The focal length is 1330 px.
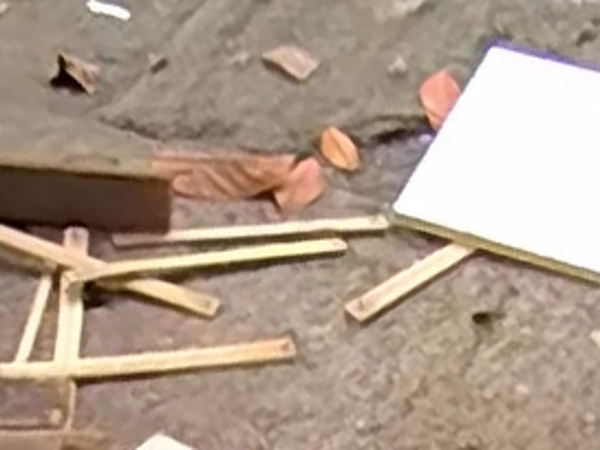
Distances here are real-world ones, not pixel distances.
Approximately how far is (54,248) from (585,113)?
2.159ft

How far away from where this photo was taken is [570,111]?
5.275 ft

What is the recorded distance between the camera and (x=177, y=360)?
123.0cm

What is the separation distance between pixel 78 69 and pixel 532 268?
25.44 inches

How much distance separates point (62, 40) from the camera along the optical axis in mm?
1761

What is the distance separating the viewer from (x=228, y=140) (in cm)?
156.4

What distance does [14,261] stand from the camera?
134.5 cm

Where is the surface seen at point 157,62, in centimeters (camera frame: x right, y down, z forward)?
(-18.3, -20.8, 171.0)

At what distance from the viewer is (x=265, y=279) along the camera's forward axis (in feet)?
4.386

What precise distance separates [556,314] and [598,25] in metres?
0.665

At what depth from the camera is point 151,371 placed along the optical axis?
121.5cm

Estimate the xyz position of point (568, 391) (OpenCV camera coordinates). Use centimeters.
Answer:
(24.1, 15.1, 122.2)

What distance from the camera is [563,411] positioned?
1.201 m

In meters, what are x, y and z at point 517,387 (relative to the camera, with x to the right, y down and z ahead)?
(0.197, 0.148, 1.224)

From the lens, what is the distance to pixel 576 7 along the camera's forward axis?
189.2 cm

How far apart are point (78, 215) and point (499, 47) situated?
0.643 metres

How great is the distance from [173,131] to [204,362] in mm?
444
